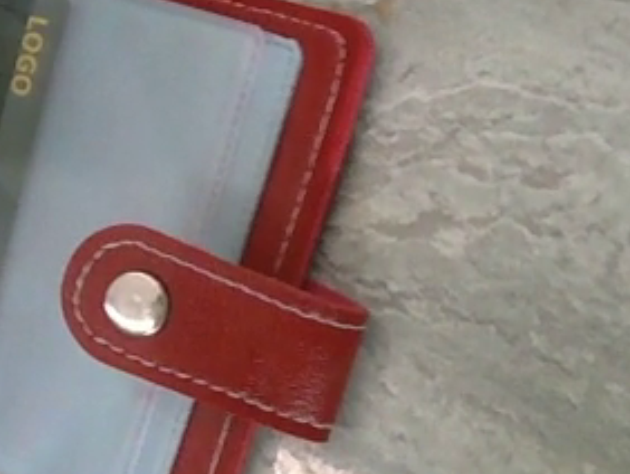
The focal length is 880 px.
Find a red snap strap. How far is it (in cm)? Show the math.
Location: (211, 325)
Endpoints: (65, 279), (349, 373)
Size in the image = sqrt((349 - 65)^2 + (373 - 279)^2) = 299 px
True size ≈ 4.5 cm
Depth = focal length * true size / size in the image = 880 * 4.5 / 299 = 13.2 cm
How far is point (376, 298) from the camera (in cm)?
13.6
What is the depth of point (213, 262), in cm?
12.9
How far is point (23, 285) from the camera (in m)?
0.164
